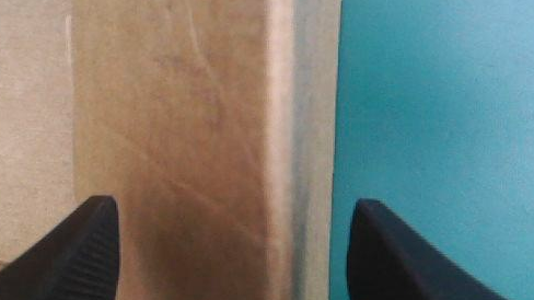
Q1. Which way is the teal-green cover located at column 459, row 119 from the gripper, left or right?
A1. right

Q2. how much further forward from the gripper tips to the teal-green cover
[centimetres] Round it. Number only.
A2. 6

